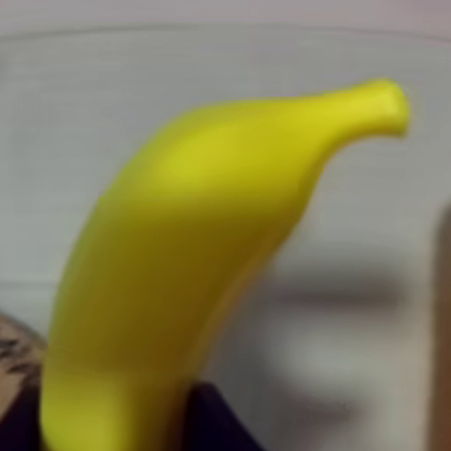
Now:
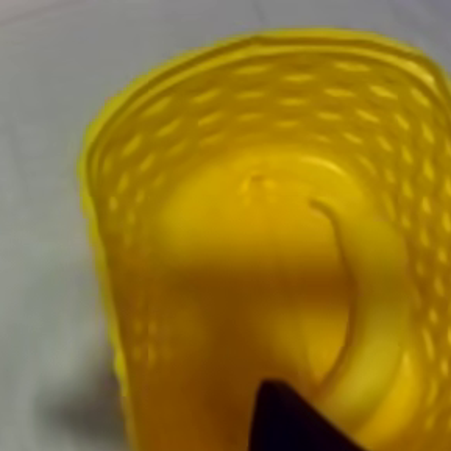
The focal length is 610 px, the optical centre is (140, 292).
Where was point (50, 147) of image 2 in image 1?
[381, 169]
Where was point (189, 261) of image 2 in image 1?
out of view
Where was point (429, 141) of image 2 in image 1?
out of view
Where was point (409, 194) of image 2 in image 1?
out of view
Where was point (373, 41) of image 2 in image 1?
out of view
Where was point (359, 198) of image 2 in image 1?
out of view
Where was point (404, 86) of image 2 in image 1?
out of view
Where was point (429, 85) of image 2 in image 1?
out of view
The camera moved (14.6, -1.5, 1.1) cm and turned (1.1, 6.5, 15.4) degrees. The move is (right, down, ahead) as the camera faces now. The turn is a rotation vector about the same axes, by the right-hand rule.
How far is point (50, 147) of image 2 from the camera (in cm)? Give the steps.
Same point in image 1: (381, 169)
Lens distortion: too large to triangulate
Estimated depth ≈ 37.5 cm
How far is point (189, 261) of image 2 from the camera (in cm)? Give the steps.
Same point in image 1: out of view, so can't triangulate
Estimated depth ≈ 34.6 cm
